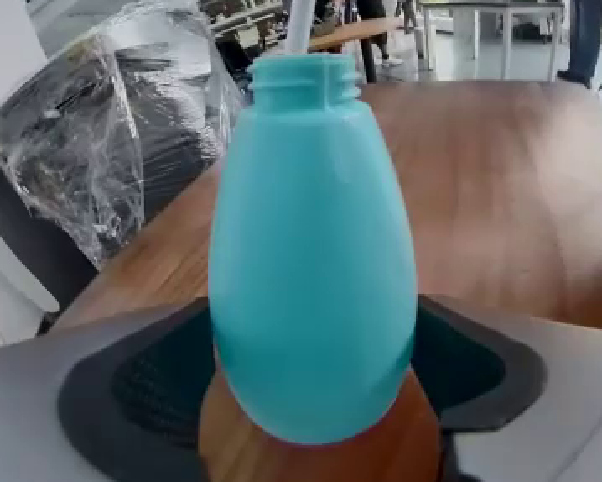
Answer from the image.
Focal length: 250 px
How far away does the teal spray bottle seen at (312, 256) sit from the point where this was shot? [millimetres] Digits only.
60

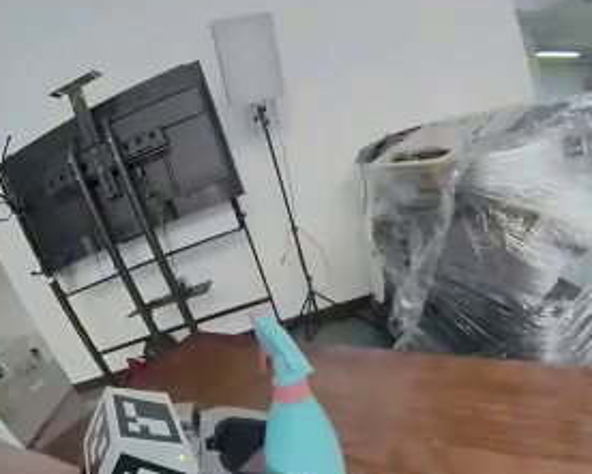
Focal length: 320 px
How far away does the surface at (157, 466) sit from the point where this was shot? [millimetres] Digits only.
165

